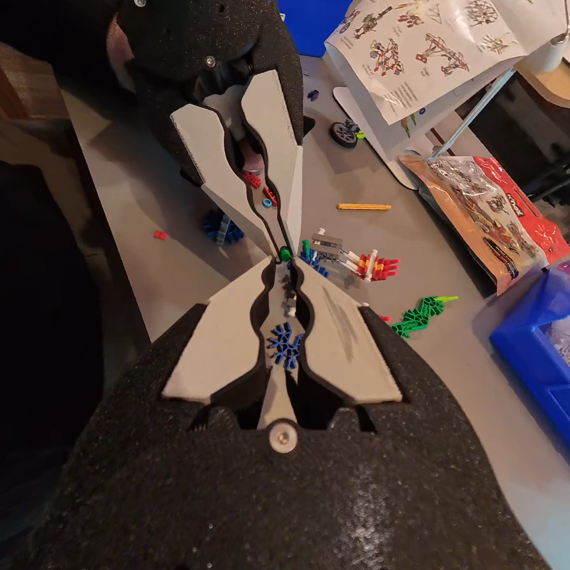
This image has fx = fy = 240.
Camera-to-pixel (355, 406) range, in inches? 2.5 inches
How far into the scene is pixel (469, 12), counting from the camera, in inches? 9.3 inches
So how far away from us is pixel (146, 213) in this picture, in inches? 8.0 inches
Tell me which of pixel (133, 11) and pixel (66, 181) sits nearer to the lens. pixel (133, 11)
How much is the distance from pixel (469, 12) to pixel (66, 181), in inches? 18.5 inches
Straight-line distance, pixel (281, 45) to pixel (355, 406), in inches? 6.9 inches
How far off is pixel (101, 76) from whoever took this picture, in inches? 8.6 inches
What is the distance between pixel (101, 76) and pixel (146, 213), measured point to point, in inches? 5.5 inches
